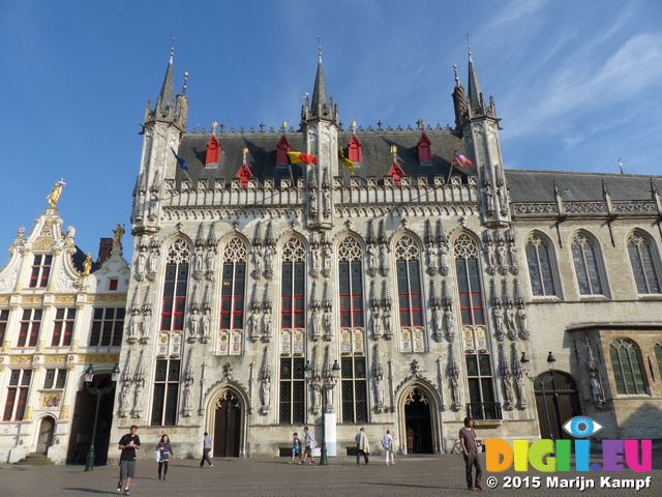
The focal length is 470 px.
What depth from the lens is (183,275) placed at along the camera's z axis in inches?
1167

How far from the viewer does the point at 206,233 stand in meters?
30.3

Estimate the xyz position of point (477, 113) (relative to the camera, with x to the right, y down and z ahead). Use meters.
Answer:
(10.57, -9.75, 33.91)

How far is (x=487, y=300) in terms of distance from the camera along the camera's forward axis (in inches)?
1125

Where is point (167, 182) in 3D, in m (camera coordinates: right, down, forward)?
(-11.08, -4.44, 31.73)

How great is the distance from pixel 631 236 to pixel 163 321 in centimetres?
3088

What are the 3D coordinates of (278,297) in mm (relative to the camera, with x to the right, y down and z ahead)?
(-3209, 3018, 28844)

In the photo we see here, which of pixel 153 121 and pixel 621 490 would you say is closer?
pixel 621 490

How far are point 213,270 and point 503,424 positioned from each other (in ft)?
62.5

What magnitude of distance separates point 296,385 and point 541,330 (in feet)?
49.4

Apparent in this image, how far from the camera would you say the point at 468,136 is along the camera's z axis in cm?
3400

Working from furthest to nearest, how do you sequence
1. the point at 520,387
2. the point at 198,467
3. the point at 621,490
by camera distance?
the point at 520,387, the point at 198,467, the point at 621,490

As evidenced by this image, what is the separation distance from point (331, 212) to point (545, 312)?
1463 centimetres

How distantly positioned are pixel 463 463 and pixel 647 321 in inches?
645

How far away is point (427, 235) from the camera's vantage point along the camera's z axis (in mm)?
29984

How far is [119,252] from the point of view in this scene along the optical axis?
3181 cm

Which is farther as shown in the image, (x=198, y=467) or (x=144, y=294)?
(x=144, y=294)

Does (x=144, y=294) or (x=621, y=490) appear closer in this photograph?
(x=621, y=490)

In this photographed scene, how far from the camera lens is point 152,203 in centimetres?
3086

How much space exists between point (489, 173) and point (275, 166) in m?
15.0

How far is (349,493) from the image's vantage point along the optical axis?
13367 mm

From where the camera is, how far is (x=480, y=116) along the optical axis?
33.4 m

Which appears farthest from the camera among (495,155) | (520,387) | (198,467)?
(495,155)
